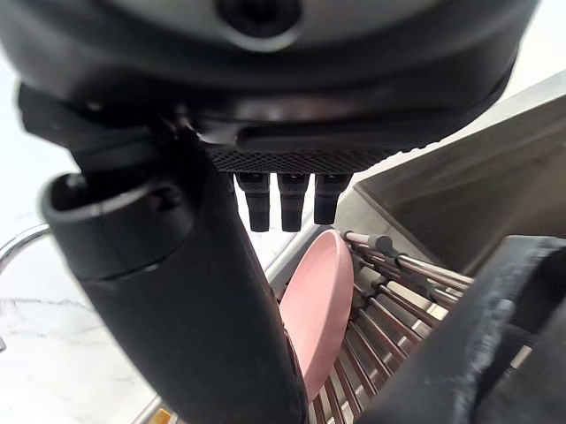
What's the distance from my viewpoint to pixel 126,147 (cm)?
Roughly 4.8 cm.
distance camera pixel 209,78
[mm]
Around 44 mm.
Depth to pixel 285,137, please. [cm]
Around 6.0 cm.
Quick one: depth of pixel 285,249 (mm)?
About 478 mm from the camera.
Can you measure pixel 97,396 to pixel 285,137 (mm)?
Looks like 655 mm.
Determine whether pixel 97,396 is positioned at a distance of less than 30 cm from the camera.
no
